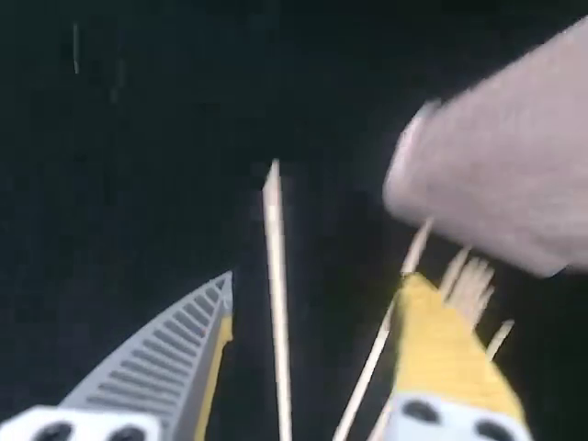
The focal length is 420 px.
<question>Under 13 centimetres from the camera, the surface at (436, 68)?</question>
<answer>No</answer>
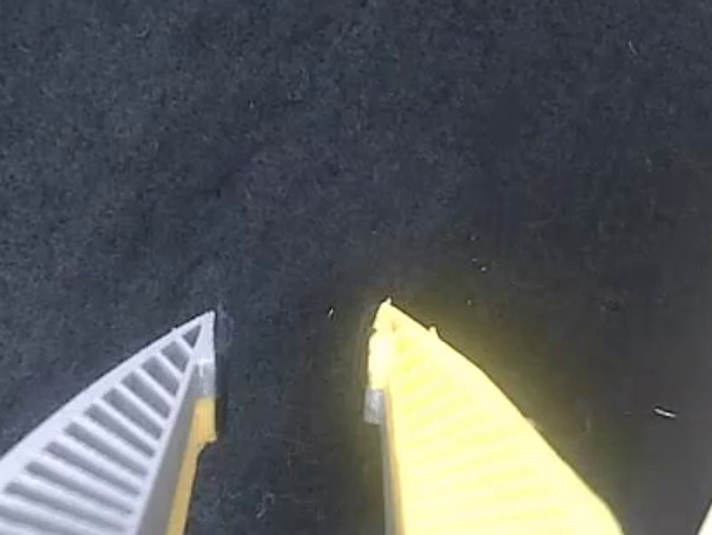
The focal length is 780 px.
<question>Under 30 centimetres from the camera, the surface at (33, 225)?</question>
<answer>Yes</answer>
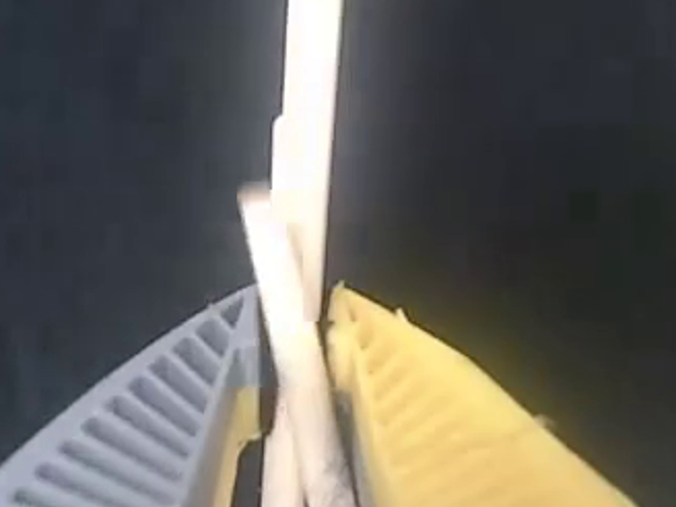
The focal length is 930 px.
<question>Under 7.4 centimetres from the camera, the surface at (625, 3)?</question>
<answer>No</answer>
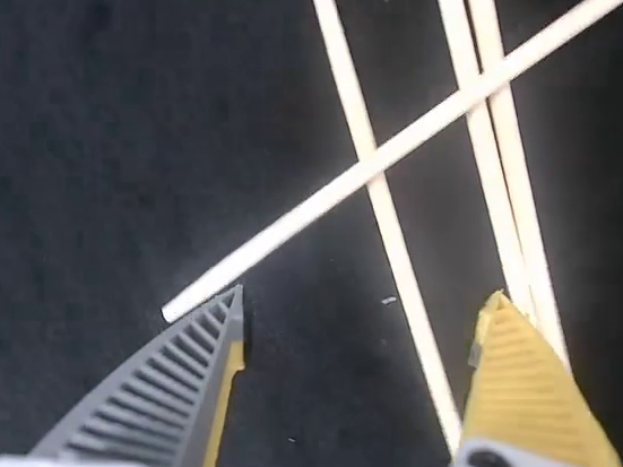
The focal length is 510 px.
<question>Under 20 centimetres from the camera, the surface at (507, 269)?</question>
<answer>Yes</answer>
